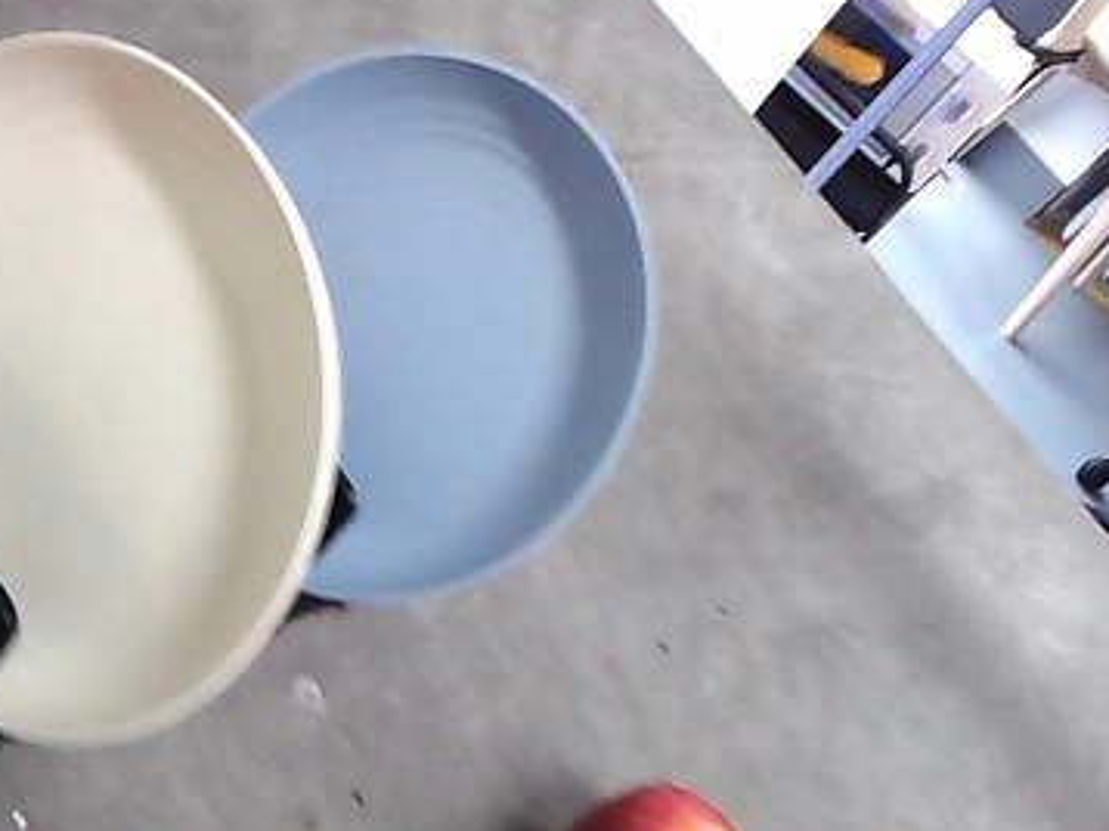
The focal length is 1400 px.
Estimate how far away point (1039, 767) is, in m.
0.723
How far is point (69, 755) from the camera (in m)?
0.475
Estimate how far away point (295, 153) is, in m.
0.514
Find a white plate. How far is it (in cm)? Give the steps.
Location: (82, 249)
Edges: (22, 39), (203, 703)
Span in the image = √((203 − 22)² + (703 − 39)²) = 688 px
True span ≈ 19.2 cm
Depth = focal length × true span / span in the image = 1400 × 19.2 / 688 = 39.1 cm
